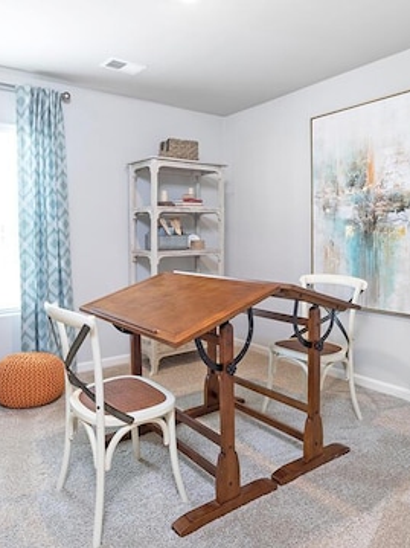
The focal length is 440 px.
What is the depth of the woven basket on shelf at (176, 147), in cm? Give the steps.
Opposite edges: (159, 146), (199, 151)
Actual span ≈ 36.2 cm
Span in the image = sqrt((199 - 159)^2 + (151 - 146)^2) = 40 px
Depth = focal length * actual span / span in the image = 440 * 36.2 / 40 = 398.2 cm
